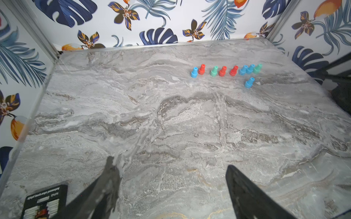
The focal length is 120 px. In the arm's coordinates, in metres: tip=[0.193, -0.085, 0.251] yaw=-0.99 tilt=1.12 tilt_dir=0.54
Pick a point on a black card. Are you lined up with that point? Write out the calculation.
Black card: pixel (45, 201)
Where the gripper would land if it went straight down: (163, 192)
Gap right in the image ≈ -0.240 m
Gap up in the image ≈ -0.016 m
Image right, in the arm's axes = (cos(yaw), sin(yaw)) = (cos(-0.99), sin(-0.99)) = (0.549, -0.836)
Image up, in the arm's axes = (-sin(yaw), cos(yaw)) = (0.836, 0.549)
Move = gap right · image right + gap up · image up = -0.240 · (0.549, -0.836) + (-0.016) · (0.836, 0.549) = (-0.145, 0.192) m
Goal = tip + move = (0.193, -0.085) + (-0.145, 0.192) = (0.048, 0.107) m
Length of the move = √((-0.145)² + 0.192²) = 0.241 m
Lined up (within 0.02 m)? 0.241 ≥ 0.02, so no
